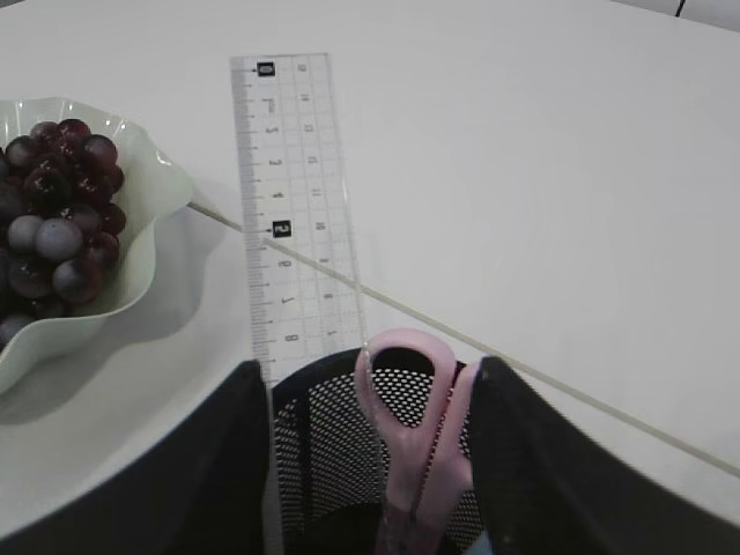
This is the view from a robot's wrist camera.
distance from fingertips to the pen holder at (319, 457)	0.061 meters
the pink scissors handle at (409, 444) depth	0.154 meters
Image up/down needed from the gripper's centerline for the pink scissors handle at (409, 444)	down
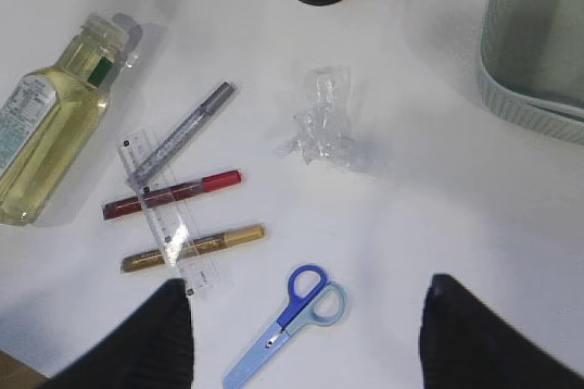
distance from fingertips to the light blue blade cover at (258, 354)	0.339 meters
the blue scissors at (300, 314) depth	0.435 meters
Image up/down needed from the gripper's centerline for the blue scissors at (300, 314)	down
